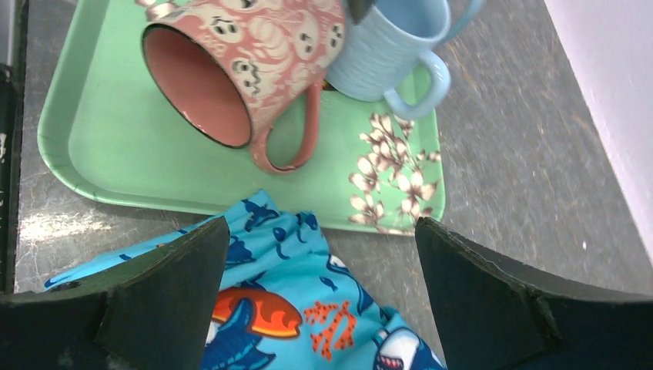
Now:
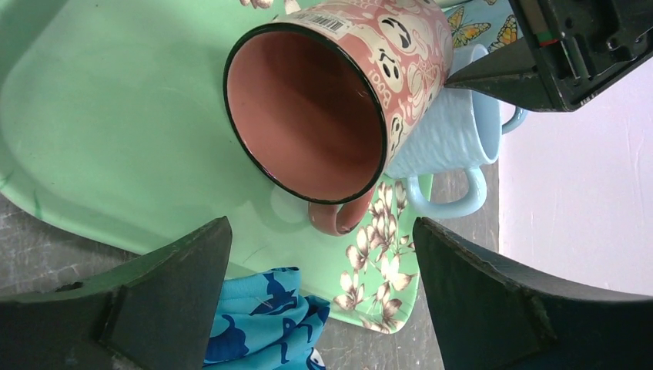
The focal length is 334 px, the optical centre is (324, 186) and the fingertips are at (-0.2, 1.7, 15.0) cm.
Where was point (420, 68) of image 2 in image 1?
[269, 18]
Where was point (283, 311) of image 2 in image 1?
[266, 221]
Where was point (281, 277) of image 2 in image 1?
[254, 198]
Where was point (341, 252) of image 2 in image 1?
[343, 180]
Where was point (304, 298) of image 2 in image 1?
[288, 212]
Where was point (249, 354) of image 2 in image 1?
[256, 258]
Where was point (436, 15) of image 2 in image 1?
out of view
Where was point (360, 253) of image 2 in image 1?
[367, 177]
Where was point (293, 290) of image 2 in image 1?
[264, 204]
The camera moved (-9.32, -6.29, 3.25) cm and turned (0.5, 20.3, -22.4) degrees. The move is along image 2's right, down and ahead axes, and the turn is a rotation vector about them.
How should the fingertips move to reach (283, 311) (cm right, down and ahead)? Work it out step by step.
Match in image 1: (266, 221)
Lens distortion: small
Without the rotation = (266, 221) rotated by (-0.5, -20.3, 22.4) degrees = (122, 175)
Disparity in x = 122 − 283 = -161 px
Pixels from centre = 122 − 324 = -202 px
Depth = (focal length × move right − pixels from centre × move ahead) / disparity = (334 × (-9.32) − (-202) × 3.25) / (-161) = (-3112.88 − (-656.5)) / (-161) = -2456.38 / (-161) = 15.3 cm
Right of the camera = (x − centre x) × depth / focal length = (283 − 324) × 15.3 / 334 = -1.9 cm
Down from the camera = (y − centre y) × depth / focal length = (311 − 186) × 15.3 / 334 = 5.7 cm
From the fingertips = (right, down, depth) − fingertips = (-1.9, 5.7, 15.3) − (-0.2, 1.7, 15.0) = (-1.7, 4.0, 0.3) cm
Between the fingers? no
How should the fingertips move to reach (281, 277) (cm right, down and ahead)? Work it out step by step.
Match in image 1: (254, 198)
Lens distortion: small
Without the rotation = (254, 198) rotated by (-0.5, -20.3, 22.4) degrees = (118, 146)
Disparity in x = 118 − 281 = -163 px
Pixels from centre = 118 − 324 = -206 px
Depth = (focal length × move right − pixels from centre × move ahead) / disparity = (334 × (-9.32) − (-206) × 3.25) / (-163) = (-3112.88 − (-669.5)) / (-163) = -2443.38 / (-163) = 15.0 cm
Right of the camera = (x − centre x) × depth / focal length = (281 − 324) × 15.0 / 334 = -1.9 cm
Down from the camera = (y − centre y) × depth / focal length = (277 − 186) × 15.0 / 334 = 4.1 cm
From the fingertips = (right, down, depth) − fingertips = (-1.9, 4.1, 15.0) − (-0.2, 1.7, 15.0) = (-1.7, 2.4, 0.0) cm
Between the fingers? maybe
